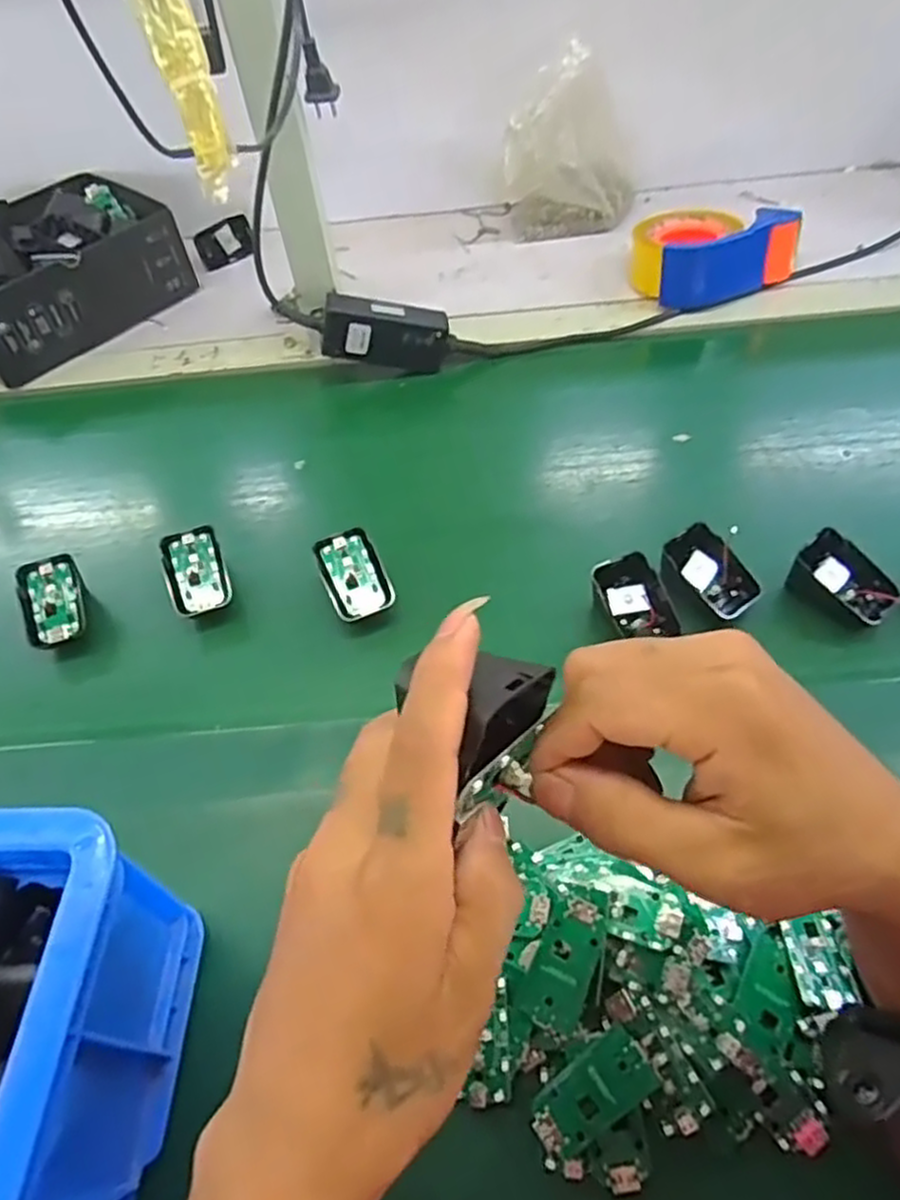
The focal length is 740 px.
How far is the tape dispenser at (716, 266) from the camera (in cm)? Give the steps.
Endpoints: (629, 263), (796, 257)
Actual size ≈ 17.0 cm
Size in pixels = √((796 - 629)² + (263 - 257)²) = 167 px
Distance from the camera = focal length × actual size / size in pixels = 740 × 17.0 / 167 = 75.3 cm
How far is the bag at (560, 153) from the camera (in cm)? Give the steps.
Endpoints: (571, 38), (603, 232)
Actual size ≈ 21.0 cm
Size in pixels = √((603 - 571)² + (232 - 38)²) = 197 px
Distance from the camera = focal length × actual size / size in pixels = 740 × 21.0 / 197 = 78.9 cm
